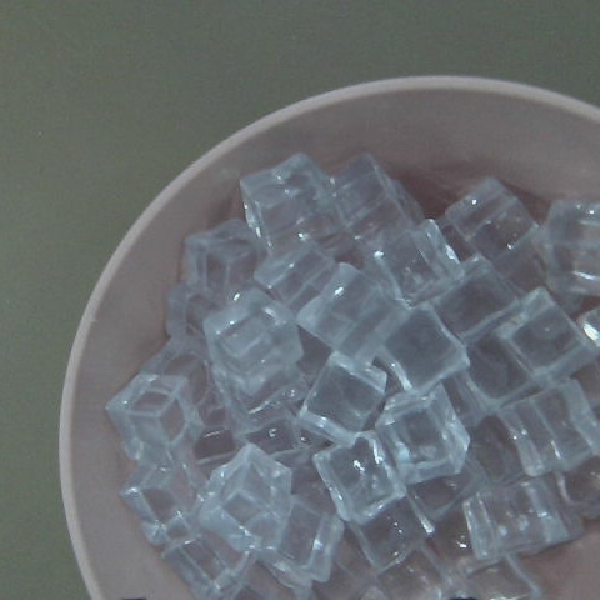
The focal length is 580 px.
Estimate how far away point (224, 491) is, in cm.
18.9
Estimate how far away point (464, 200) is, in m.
0.193
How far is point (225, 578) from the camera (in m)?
0.187
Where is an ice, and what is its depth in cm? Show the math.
Position in the image: (423, 434)
Edge pixels: (402, 394), (444, 474)
Apparent size = √((444 − 402)² + (474 − 394)²) = 90 px
Physical size ≈ 2.9 cm
Distance from the camera = focal length × physical size / apparent size = 580 × 2.9 / 90 = 18.7 cm
